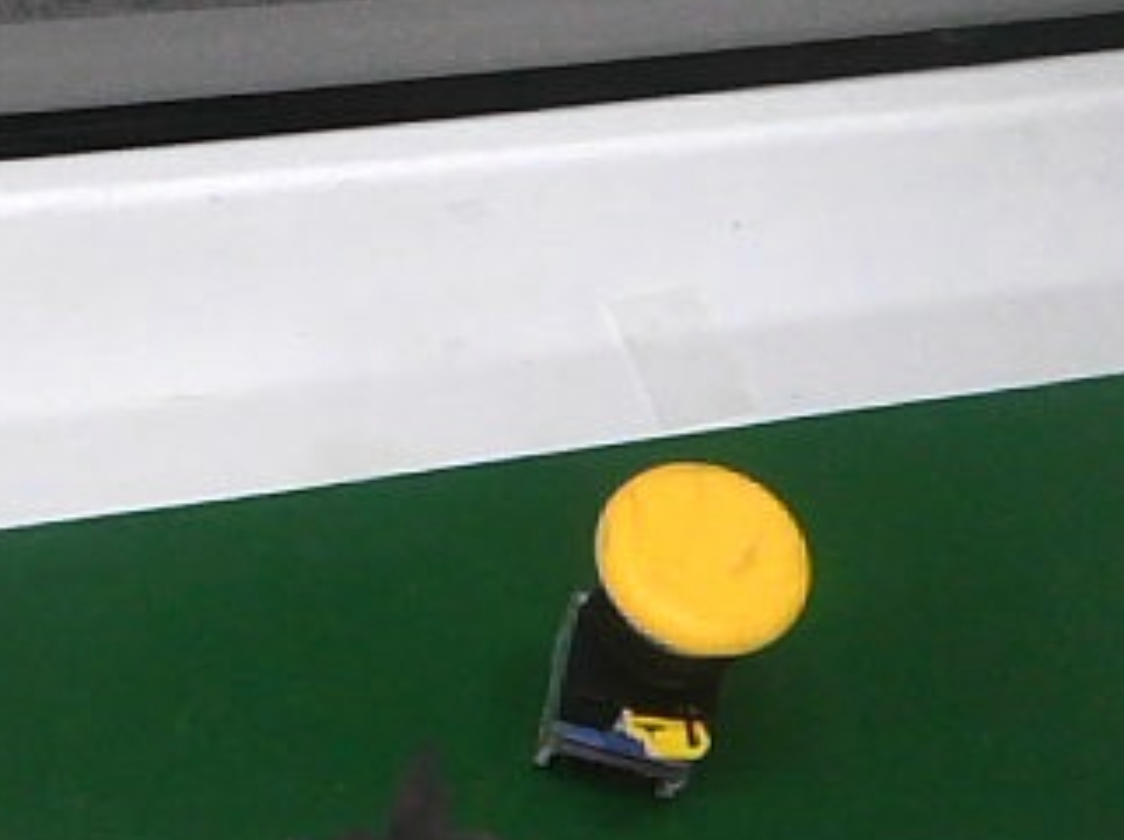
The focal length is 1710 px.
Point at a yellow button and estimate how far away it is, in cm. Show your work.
Location: (702, 554)
Endpoints: (597, 560), (807, 560)
Span in pixels = 807 - 597 = 210 px
Actual span ≈ 3.7 cm
Depth = focal length · actual span / span in pixels = 1710 · 3.7 / 210 = 30.1 cm
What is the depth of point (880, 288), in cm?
52.4
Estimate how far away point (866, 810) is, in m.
0.362
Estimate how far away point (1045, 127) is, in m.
0.569
